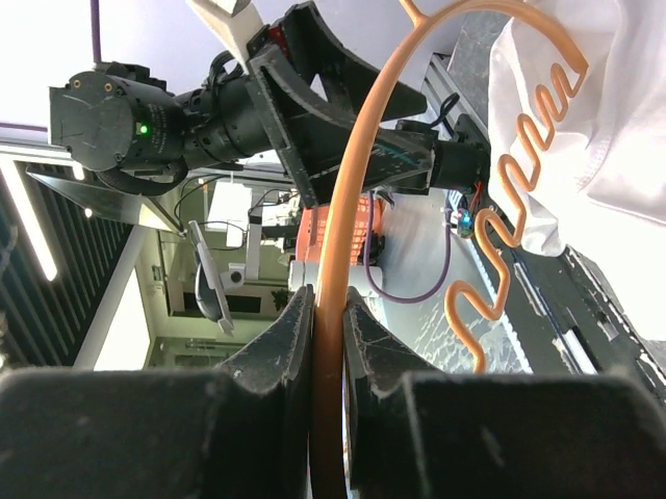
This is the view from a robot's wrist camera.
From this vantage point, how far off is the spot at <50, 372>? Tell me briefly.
Maybe 3.5 centimetres.
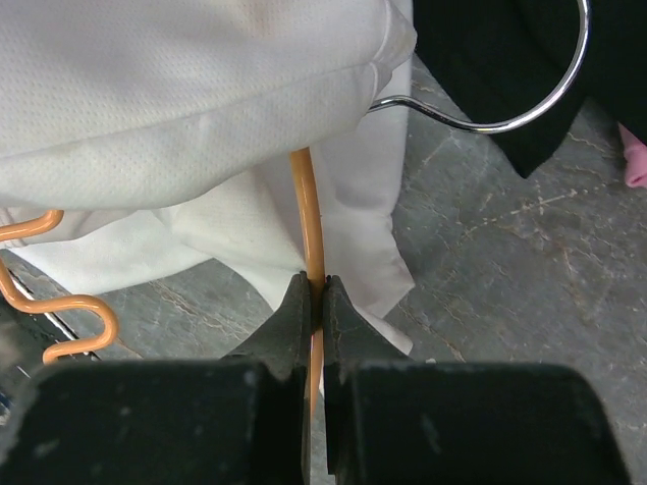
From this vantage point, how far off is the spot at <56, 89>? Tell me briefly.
Maybe 8.7 centimetres.
